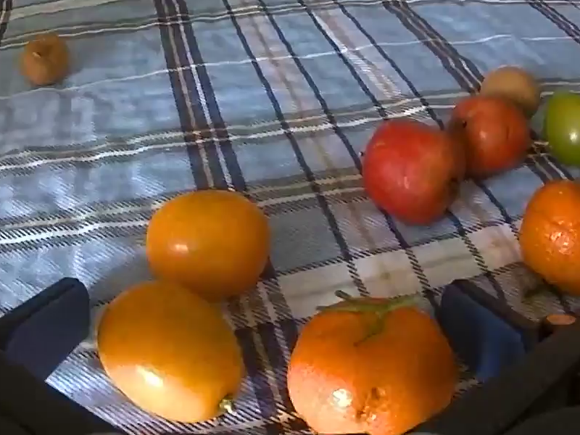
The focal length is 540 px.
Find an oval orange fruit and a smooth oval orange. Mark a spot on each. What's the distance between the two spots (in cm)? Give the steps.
Oval orange fruit: at (576, 229), depth ~ 14.0 cm
Smooth oval orange: at (209, 242), depth ~ 14.4 cm
Offset in the image plane ~ 10.6 cm
Depth offset = 14.4 - 14.0 = 0.4 cm
Distance = sqrt(offset in the image plane**2 + depth offset**2) = sqrt(10.6**2 + 0.4**2) = 10.6 cm
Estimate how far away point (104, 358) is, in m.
0.121
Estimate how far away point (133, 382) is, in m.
0.117
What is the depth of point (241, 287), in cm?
14.9
